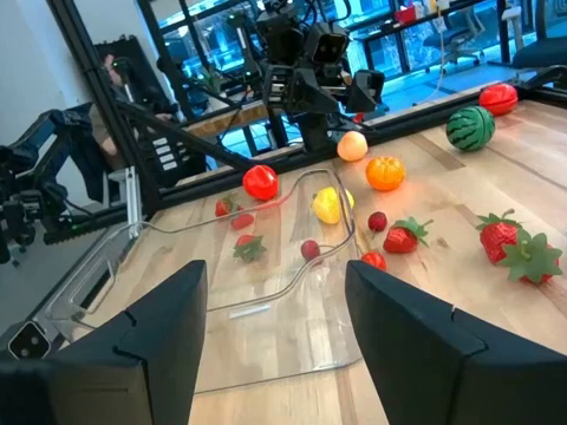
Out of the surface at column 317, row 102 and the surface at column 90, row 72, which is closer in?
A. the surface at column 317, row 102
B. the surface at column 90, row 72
A.
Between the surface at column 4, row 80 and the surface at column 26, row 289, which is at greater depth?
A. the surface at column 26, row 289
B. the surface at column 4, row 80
B.
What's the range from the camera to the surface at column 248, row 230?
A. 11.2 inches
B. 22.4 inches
B.
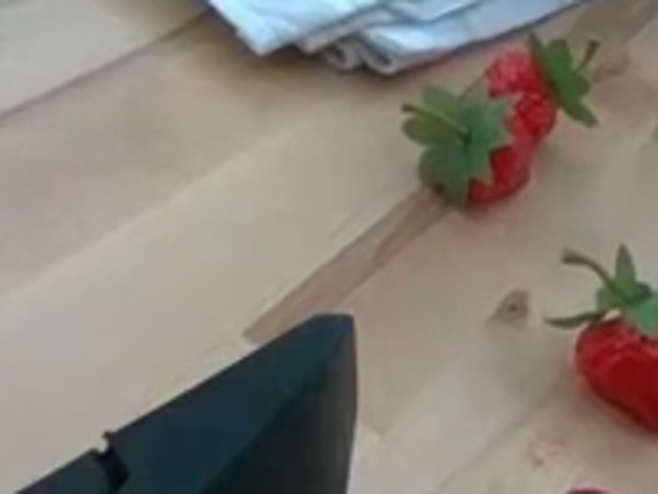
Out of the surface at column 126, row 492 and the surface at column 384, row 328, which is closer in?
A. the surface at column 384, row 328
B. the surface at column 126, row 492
B.
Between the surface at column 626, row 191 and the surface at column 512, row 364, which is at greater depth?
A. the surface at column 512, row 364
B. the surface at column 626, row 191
B.
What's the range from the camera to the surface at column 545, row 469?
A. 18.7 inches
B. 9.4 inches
B.
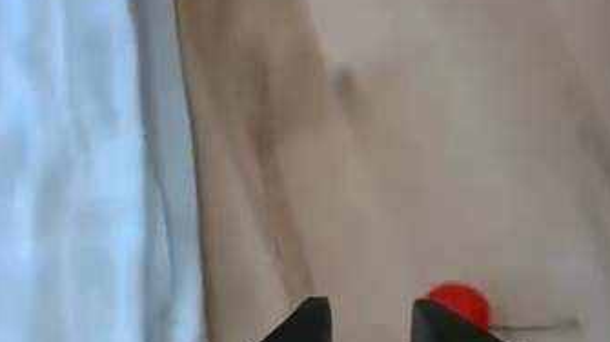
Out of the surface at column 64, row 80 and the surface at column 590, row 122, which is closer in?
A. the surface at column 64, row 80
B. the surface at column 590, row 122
B.
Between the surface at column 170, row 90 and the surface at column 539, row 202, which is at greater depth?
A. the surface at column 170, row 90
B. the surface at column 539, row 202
A.
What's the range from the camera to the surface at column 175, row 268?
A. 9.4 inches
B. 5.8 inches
A.
